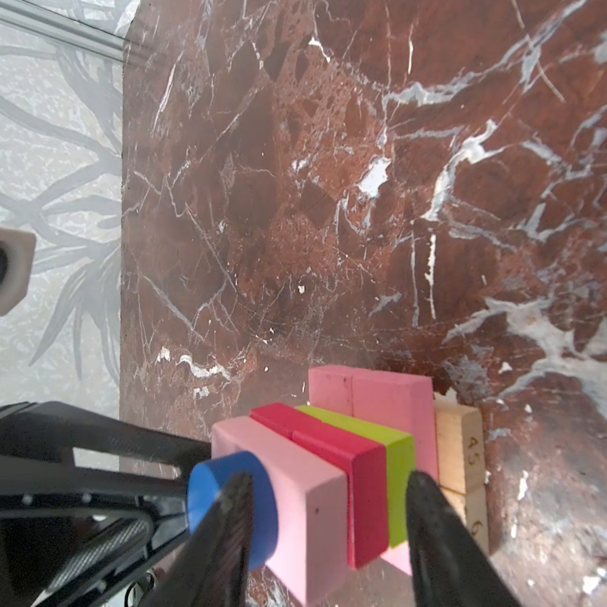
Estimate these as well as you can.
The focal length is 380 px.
Distance from the fingertips to the top pink bar at (x=389, y=399): 2in.
The horizontal offset in the image from the tool tip to the lime-green bar at (x=396, y=441) is 1in right.
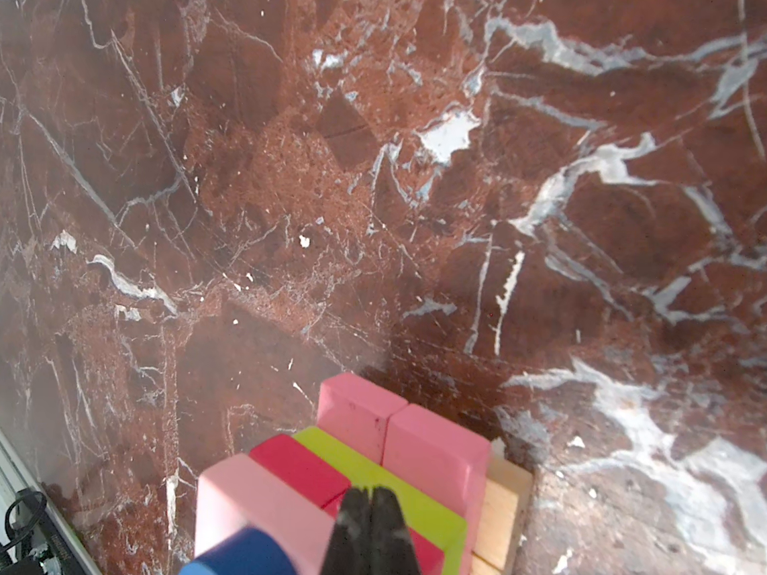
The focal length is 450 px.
Distance from the fingertips to the top pink bar at (x=355, y=404): 2in.
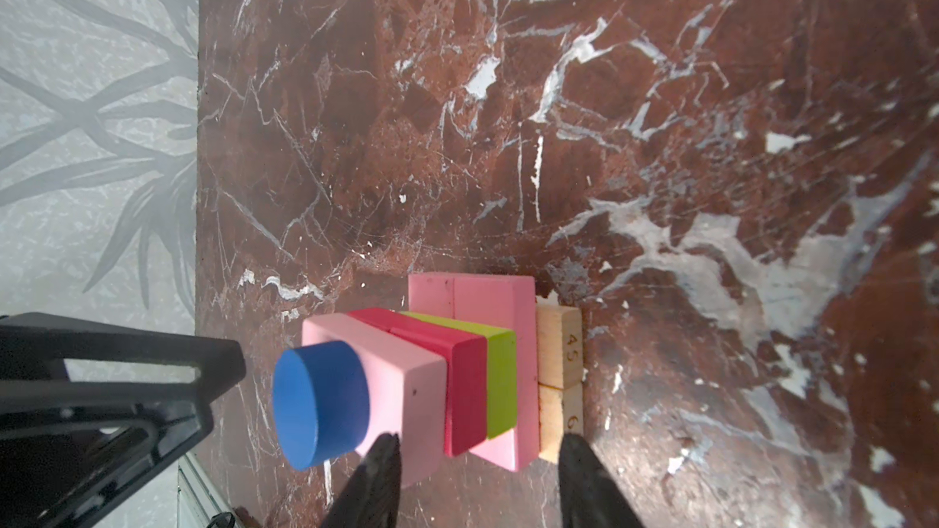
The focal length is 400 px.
Distance from the fingertips to the pale pink bar at (x=403, y=370): 1in.
